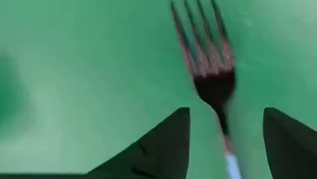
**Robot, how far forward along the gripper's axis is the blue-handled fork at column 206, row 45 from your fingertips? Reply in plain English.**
The blue-handled fork at column 206, row 45 lies ahead of the gripper tips, along the gripper axis, by 3.8 cm.

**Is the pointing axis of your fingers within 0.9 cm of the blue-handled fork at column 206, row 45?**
no

